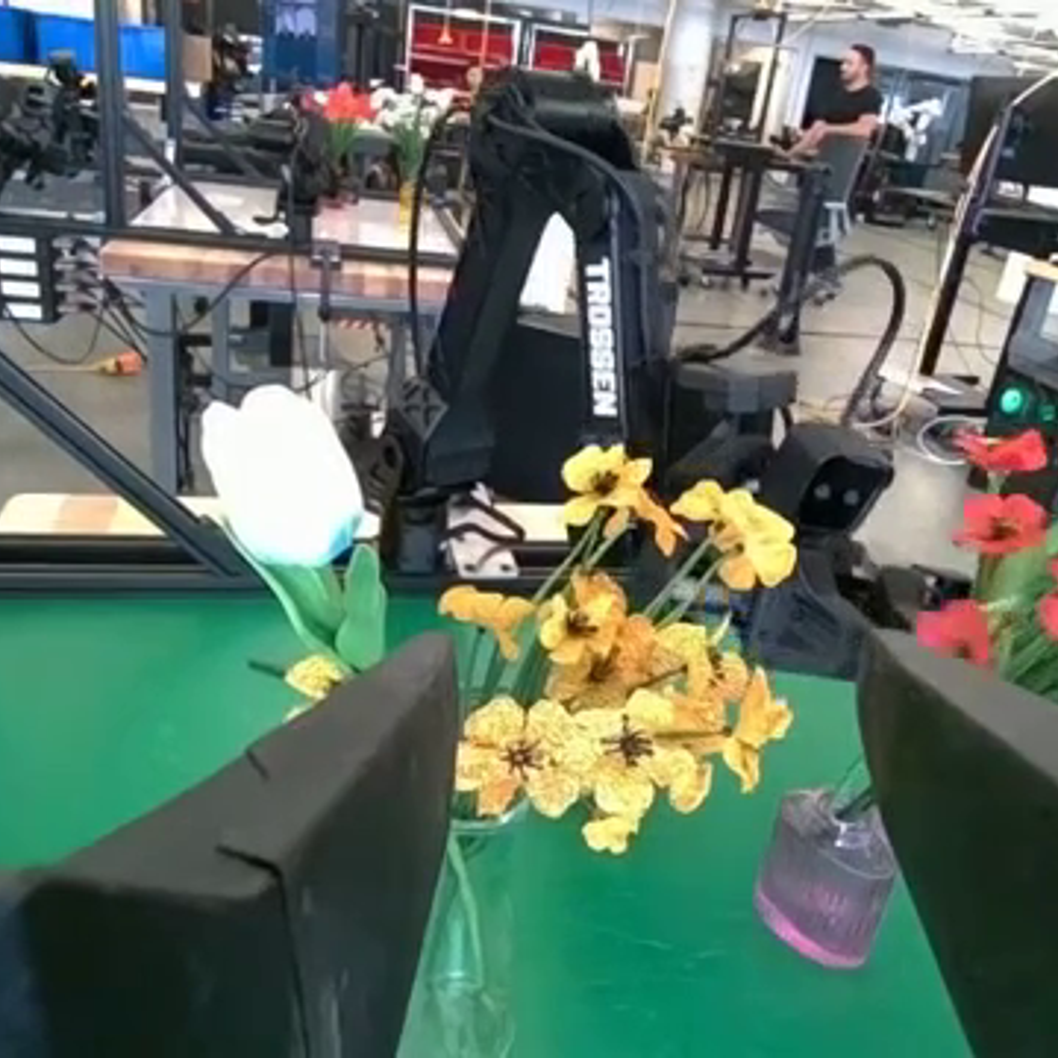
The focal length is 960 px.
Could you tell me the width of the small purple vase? Somewhere near 64 millimetres.
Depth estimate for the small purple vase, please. Around 485 millimetres.
